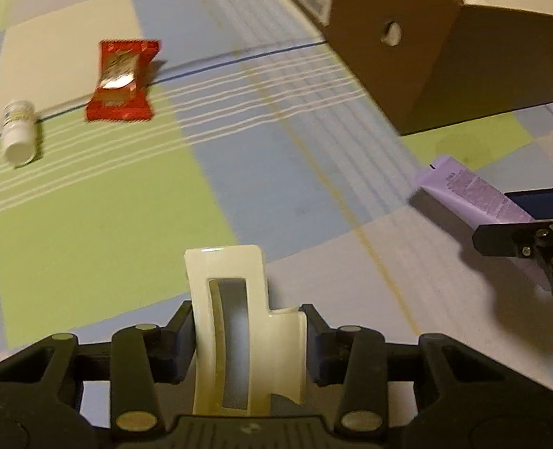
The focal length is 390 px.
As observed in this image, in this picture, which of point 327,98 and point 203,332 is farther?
point 327,98

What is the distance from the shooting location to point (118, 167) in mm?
232

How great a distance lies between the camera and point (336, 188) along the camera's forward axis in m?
0.241

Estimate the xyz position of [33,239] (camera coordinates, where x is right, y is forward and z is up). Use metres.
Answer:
(-0.147, 0.200, -0.009)

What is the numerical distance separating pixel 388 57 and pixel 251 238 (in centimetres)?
16.2

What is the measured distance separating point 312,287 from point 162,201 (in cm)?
10.1

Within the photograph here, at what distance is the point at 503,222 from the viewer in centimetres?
19.2

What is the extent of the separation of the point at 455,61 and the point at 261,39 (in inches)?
6.74

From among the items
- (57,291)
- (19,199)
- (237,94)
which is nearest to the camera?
(57,291)

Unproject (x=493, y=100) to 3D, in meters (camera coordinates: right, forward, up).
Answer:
(0.186, 0.277, 0.103)

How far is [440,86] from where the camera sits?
0.761 ft

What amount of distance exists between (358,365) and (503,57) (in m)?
0.255

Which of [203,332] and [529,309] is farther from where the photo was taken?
[529,309]

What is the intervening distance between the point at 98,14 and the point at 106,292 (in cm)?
28.6

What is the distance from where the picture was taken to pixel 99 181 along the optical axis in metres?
0.225

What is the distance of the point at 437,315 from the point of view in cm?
20.6

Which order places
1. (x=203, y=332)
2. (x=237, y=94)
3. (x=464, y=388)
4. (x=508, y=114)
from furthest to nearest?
(x=508, y=114) → (x=237, y=94) → (x=203, y=332) → (x=464, y=388)

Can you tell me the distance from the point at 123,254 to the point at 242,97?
0.145m

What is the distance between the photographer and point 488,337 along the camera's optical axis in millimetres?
202

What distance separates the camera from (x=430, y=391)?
2.96 inches

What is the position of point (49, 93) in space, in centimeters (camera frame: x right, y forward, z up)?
(-18.0, 25.7, 10.6)

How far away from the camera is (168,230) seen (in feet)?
0.703

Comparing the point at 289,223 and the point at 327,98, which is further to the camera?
the point at 327,98
